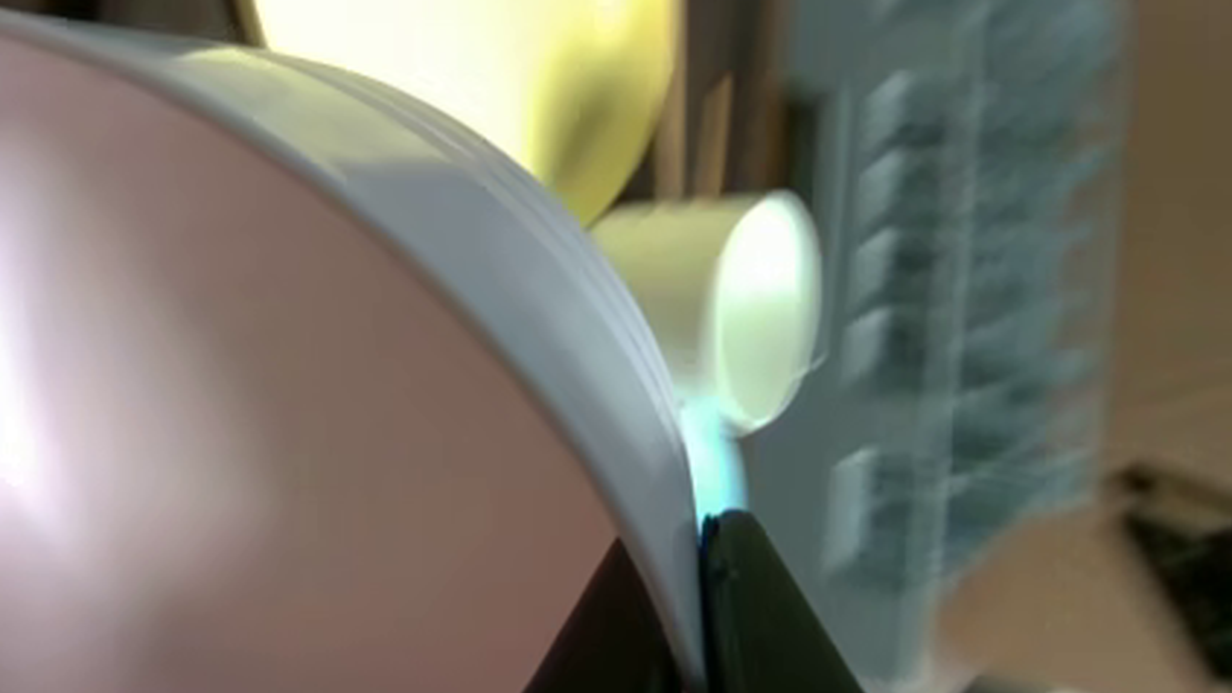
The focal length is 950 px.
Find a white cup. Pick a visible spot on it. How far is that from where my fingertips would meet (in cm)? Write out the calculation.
Where the fingertips would meet: pixel (671, 557), depth ≈ 9.5 cm
White cup: pixel (715, 260), depth ≈ 29.5 cm
Ahead = object depth - fingertip depth = 29.5 - 9.5 = 20.0 cm
Right of the fingertips ≈ 1.2 cm
Down from the fingertips ≈ -2.2 cm
Distance = √(ahead² + right² + down²) = √(20.0² + 1.2² + (-2.2)²) = 20.2 cm
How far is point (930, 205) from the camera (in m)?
0.463
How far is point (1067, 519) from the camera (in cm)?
101.0
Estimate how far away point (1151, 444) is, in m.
0.976
